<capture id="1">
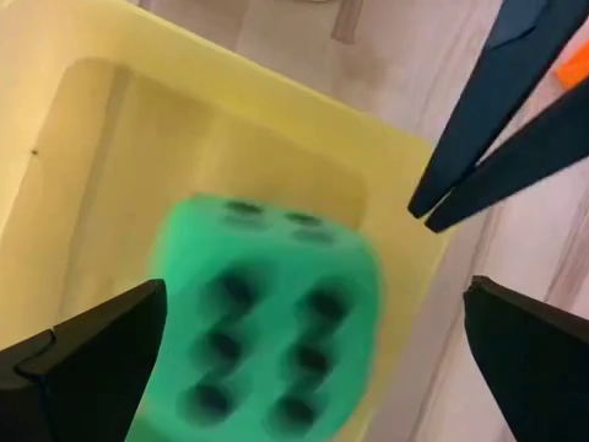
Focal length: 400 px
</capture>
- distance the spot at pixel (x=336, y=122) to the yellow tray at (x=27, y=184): 6.1 inches
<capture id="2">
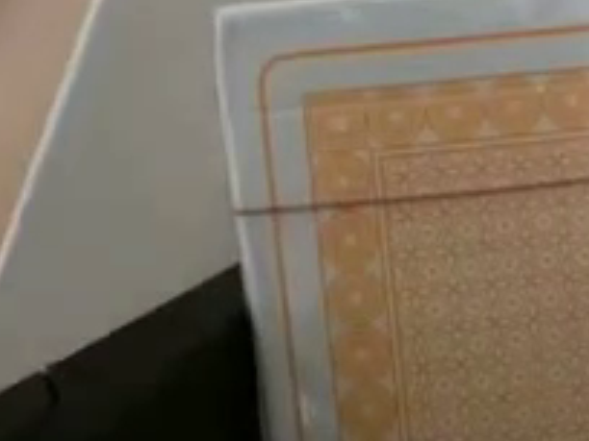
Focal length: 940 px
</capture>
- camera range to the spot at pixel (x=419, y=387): 3.5 inches
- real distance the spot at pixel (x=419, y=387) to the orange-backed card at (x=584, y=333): 0.6 inches
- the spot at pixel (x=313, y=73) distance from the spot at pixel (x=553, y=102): 0.9 inches
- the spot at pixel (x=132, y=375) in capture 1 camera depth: 3.4 inches
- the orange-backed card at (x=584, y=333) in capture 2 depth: 3.3 inches
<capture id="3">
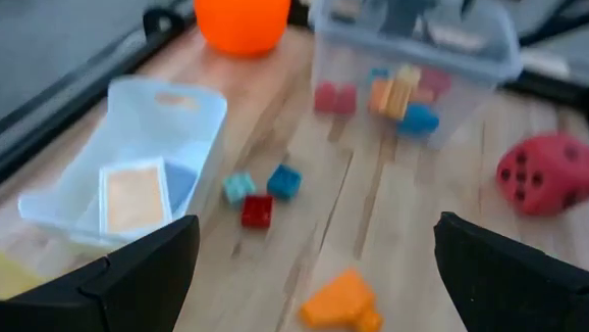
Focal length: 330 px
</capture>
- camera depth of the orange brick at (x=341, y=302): 11.8 inches
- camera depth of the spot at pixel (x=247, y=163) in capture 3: 16.8 inches
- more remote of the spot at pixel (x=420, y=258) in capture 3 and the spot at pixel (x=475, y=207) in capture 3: The spot at pixel (x=475, y=207) in capture 3
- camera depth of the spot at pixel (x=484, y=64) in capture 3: 15.0 inches
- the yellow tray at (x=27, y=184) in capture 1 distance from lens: 7.2 inches
